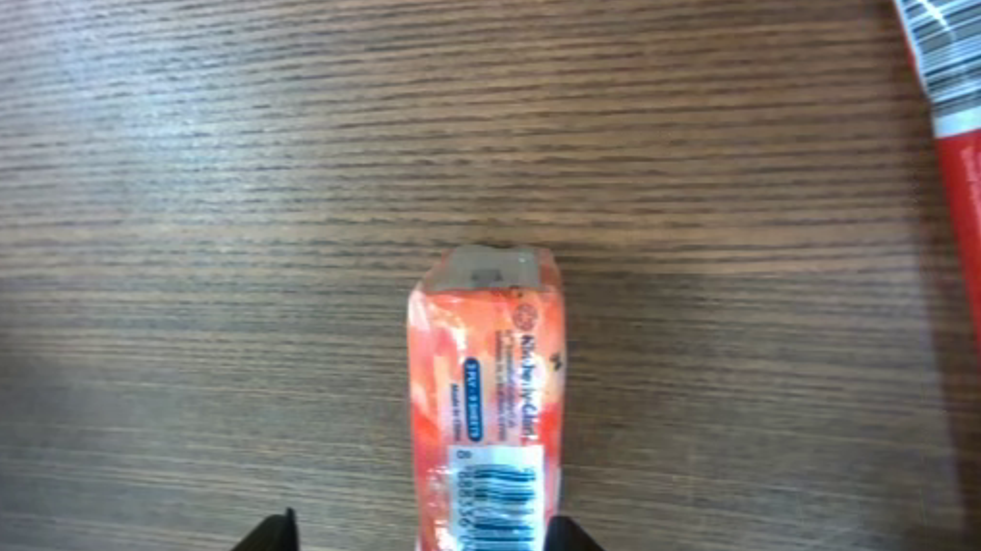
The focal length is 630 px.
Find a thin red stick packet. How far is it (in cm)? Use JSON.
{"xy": [968, 10], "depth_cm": 11.0}
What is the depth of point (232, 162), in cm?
16.0
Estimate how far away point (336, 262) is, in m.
0.16
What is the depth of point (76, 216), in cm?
17.4
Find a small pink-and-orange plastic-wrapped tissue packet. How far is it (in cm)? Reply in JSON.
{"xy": [488, 347], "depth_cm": 9.8}
